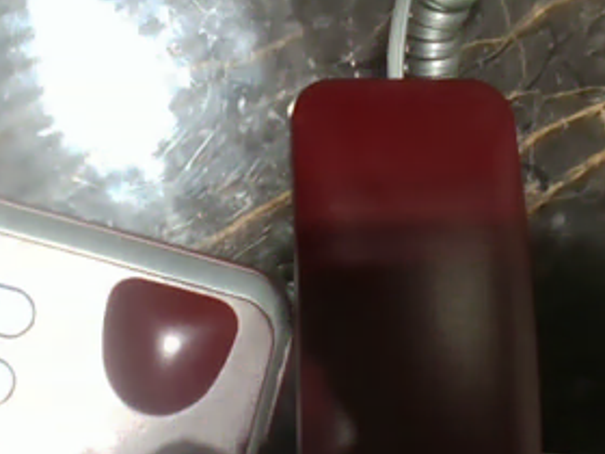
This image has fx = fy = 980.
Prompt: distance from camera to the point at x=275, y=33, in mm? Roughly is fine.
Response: About 286 millimetres.

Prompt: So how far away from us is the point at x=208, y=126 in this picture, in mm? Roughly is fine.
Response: About 286 millimetres.

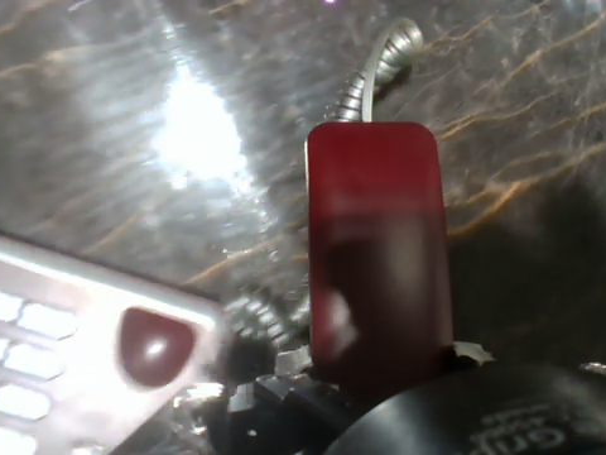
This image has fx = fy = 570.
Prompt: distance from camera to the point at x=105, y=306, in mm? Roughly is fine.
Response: About 249 millimetres.

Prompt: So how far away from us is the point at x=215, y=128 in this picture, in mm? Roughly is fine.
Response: About 274 millimetres.

